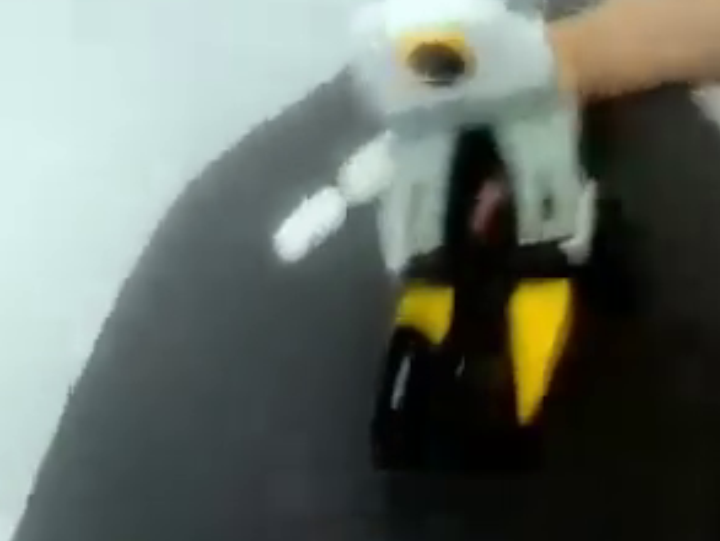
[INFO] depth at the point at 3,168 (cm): 59.3
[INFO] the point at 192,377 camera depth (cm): 37.4
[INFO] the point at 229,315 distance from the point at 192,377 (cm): 5.7
